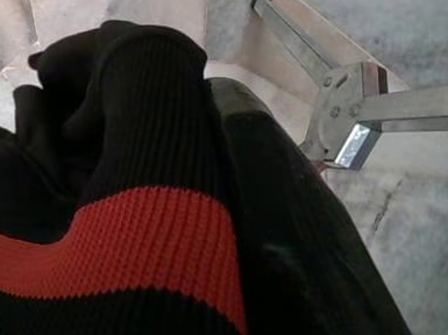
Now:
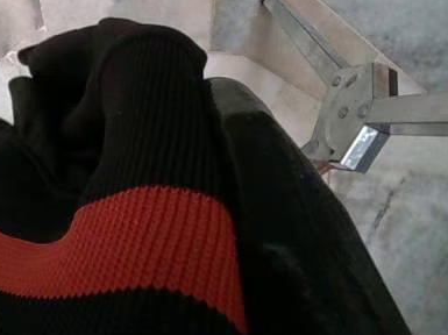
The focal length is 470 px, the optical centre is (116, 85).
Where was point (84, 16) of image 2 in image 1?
[77, 30]
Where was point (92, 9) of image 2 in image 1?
[85, 23]
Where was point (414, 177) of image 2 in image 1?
[410, 179]
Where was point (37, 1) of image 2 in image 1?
[31, 17]
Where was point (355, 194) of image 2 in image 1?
[353, 198]
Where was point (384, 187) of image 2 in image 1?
[381, 190]
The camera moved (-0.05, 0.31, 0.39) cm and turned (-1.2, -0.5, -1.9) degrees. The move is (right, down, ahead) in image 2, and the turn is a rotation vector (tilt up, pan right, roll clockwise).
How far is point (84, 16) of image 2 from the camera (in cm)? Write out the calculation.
In image 1: (77, 30)
Lens distortion: small
Without the rotation = (77, 30) rotated by (1.2, 0.5, 1.9) degrees = (83, 19)
Shift in y = 19 − 16 = 3 px, too small to triangulate
Depth ≈ 65.2 cm
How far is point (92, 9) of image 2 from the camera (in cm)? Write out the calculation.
In image 1: (85, 23)
Lens distortion: small
Without the rotation = (85, 23) rotated by (1.2, 0.5, 1.9) degrees = (91, 12)
Shift in y = 12 − 9 = 3 px, too small to triangulate
Depth ≈ 65.4 cm
